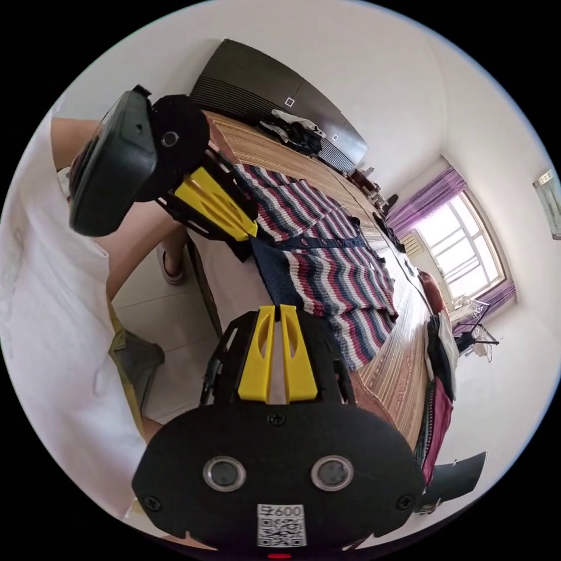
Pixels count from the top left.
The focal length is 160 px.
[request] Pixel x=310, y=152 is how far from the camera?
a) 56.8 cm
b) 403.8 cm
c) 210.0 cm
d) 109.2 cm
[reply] d)
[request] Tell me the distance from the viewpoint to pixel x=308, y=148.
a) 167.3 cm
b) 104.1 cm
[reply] b)
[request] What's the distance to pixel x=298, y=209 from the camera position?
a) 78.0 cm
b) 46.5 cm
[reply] b)
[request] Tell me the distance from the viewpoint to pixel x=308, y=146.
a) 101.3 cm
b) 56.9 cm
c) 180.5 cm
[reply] a)
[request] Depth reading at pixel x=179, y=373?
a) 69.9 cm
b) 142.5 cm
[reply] a)
